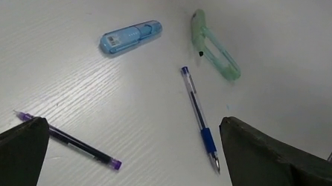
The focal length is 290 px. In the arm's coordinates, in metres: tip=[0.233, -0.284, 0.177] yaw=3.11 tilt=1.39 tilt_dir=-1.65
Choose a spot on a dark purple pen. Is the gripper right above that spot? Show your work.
Dark purple pen: at (80, 147)
Where the gripper would land: (94, 183)
Gap right in the image ≈ -0.017 m
Gap up in the image ≈ 0.033 m
Image right, in the arm's axes = (cos(yaw), sin(yaw)) = (cos(3.11), sin(3.11)) = (-1.000, 0.032)
Image up, in the arm's axes = (-sin(yaw), cos(yaw)) = (-0.032, -1.000)
Move = gap right · image right + gap up · image up = -0.017 · (-1.000, 0.032) + 0.033 · (-0.032, -1.000) = (0.016, -0.034) m
Goal = tip + move = (0.233, -0.284) + (0.016, -0.034) = (0.249, -0.318) m
Length of the move = √(0.016² + (-0.034)²) = 0.038 m
Lined up (within 0.02 m)? 0.038 ≥ 0.02, so no
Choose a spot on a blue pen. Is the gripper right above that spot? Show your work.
Blue pen: at (200, 117)
Where the gripper would land: (94, 183)
Gap right in the image ≈ 0.120 m
Gap up in the image ≈ 0.083 m
Image right, in the arm's axes = (cos(yaw), sin(yaw)) = (cos(3.11), sin(3.11)) = (-1.000, 0.032)
Image up, in the arm's axes = (-sin(yaw), cos(yaw)) = (-0.032, -1.000)
Move = gap right · image right + gap up · image up = 0.120 · (-1.000, 0.032) + 0.083 · (-0.032, -1.000) = (-0.123, -0.079) m
Goal = tip + move = (0.233, -0.284) + (-0.123, -0.079) = (0.110, -0.363) m
Length of the move = √((-0.123)² + (-0.079)²) = 0.146 m
Lined up (within 0.02 m)? 0.146 ≥ 0.02, so no
